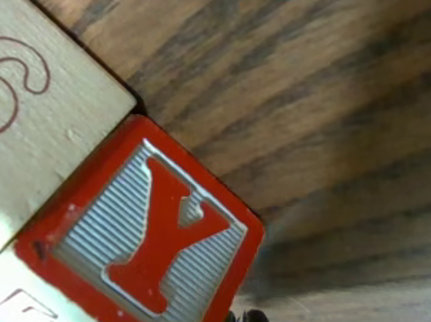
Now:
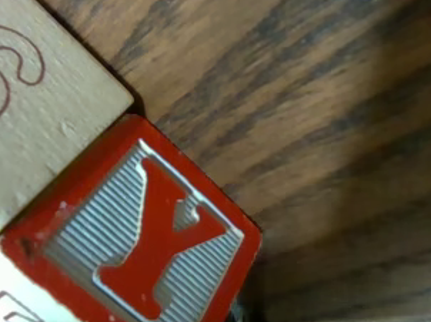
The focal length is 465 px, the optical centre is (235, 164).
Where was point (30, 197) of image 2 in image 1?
moved
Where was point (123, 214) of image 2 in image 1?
moved
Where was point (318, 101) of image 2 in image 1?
[354, 19]
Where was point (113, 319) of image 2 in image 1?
moved
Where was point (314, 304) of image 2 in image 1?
[325, 254]
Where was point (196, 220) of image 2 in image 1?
moved
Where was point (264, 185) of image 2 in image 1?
[282, 121]
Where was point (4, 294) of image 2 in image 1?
moved
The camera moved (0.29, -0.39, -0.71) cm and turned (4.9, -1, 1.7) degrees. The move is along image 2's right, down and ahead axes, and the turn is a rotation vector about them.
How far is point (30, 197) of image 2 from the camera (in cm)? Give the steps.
Same point in image 1: it moved, so can't triangulate
Depth ≈ 5.5 cm
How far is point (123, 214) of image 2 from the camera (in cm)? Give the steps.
Same point in image 1: it moved, so can't triangulate
Depth ≈ 6.2 cm
